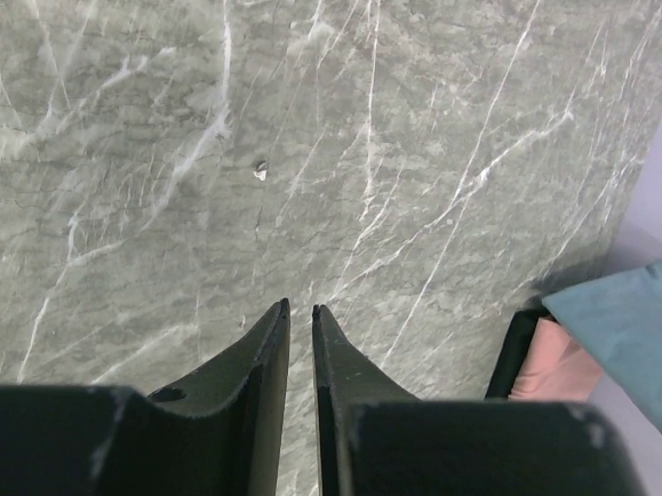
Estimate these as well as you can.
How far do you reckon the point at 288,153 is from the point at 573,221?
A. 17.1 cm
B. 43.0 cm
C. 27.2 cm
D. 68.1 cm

B

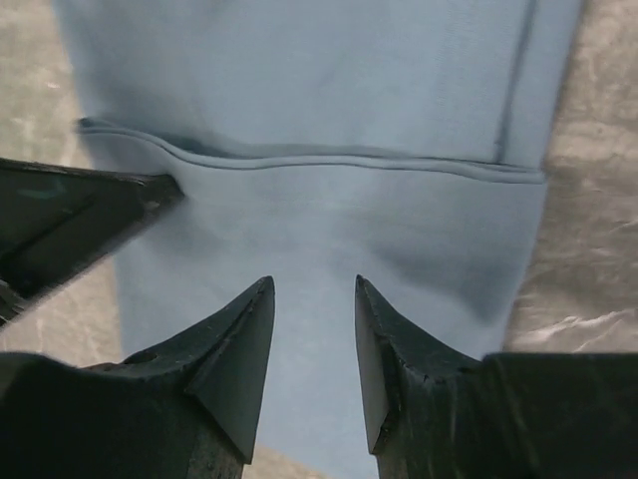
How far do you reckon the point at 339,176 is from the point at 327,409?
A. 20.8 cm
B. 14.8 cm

B

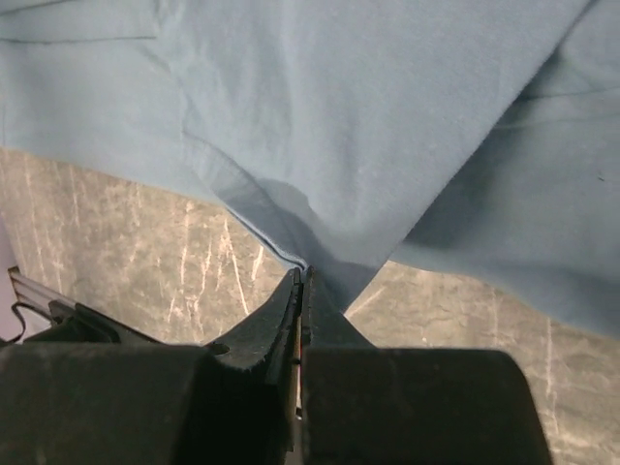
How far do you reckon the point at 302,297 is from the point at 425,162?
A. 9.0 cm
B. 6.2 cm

A

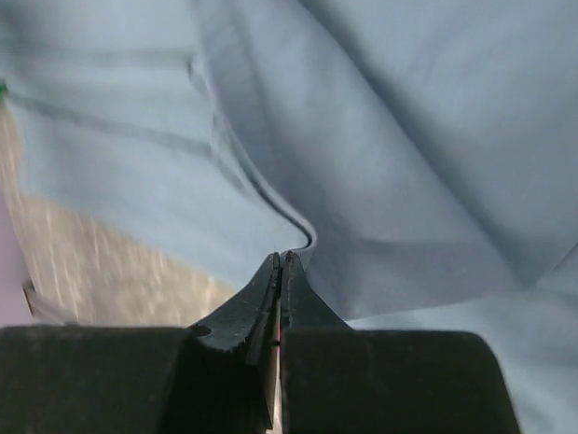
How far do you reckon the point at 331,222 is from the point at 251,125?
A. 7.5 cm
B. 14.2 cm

A

